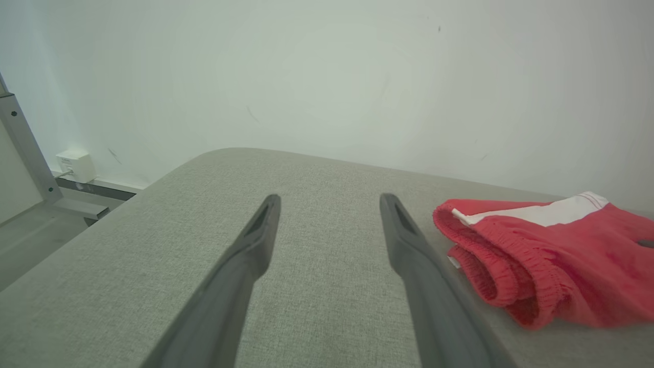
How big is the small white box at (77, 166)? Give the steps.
True size ≈ 11.2 cm
Endpoints: (70, 149), (83, 182)
Apparent size = sqrt((83 - 70)^2 + (182 - 149)^2) = 35 px
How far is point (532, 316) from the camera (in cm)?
18.8
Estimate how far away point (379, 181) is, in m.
0.391
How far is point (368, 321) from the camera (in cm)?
19.7
